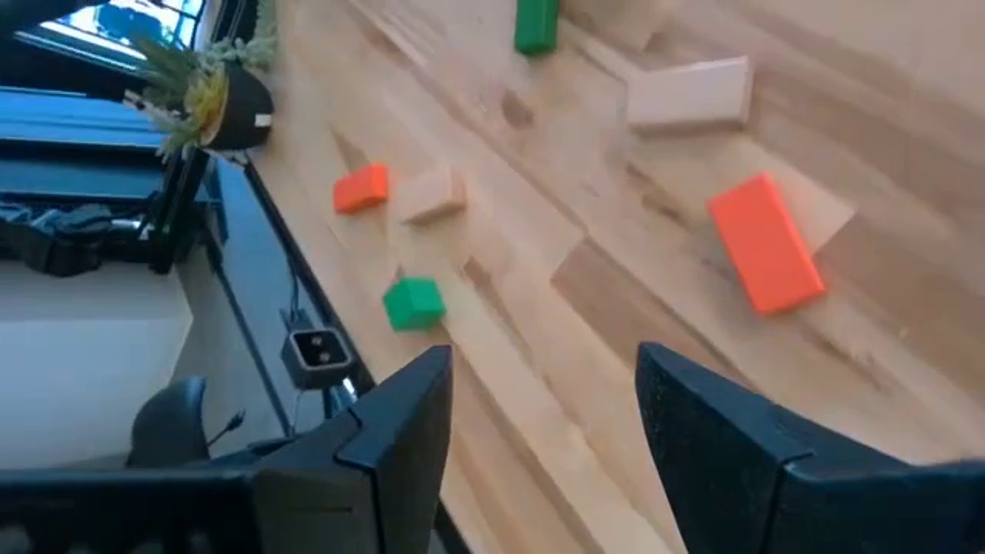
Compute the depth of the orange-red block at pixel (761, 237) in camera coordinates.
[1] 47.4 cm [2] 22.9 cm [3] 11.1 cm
2
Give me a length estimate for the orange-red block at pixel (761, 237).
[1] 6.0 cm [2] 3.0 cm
1
